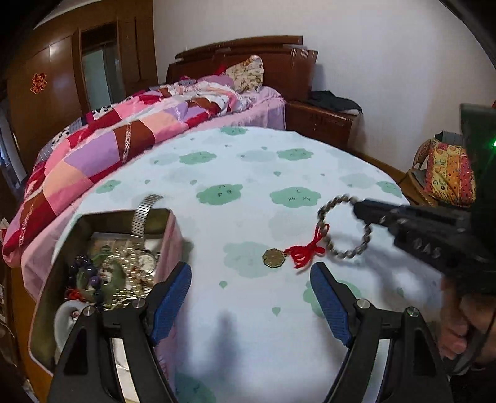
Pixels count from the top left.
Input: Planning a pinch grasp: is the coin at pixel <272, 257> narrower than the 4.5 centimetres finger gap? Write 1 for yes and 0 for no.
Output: 1
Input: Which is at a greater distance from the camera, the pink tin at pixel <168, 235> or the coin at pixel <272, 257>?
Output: the coin
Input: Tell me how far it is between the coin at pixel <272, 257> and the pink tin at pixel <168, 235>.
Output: Around 10.7 centimetres, point to point.
